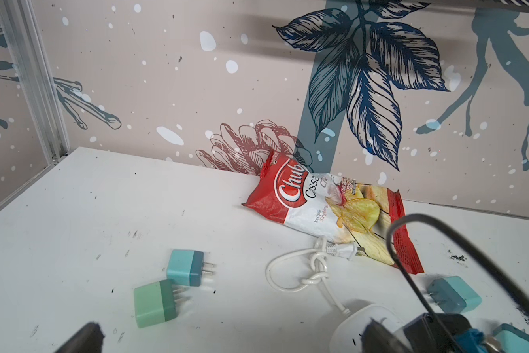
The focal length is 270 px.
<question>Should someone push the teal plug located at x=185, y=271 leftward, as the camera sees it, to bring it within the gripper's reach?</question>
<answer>No.</answer>
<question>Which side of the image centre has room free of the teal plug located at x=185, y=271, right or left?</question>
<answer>Right.</answer>
